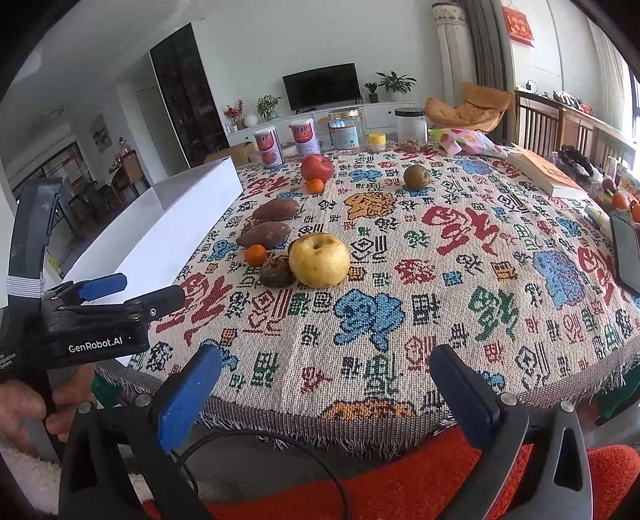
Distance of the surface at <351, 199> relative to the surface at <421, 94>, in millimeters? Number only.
2847
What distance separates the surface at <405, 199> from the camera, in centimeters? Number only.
39.4
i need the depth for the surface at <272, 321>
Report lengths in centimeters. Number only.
26.9
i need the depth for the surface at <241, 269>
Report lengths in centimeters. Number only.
34.8
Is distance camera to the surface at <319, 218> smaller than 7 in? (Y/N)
N.
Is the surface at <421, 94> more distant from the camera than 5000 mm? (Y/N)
N.
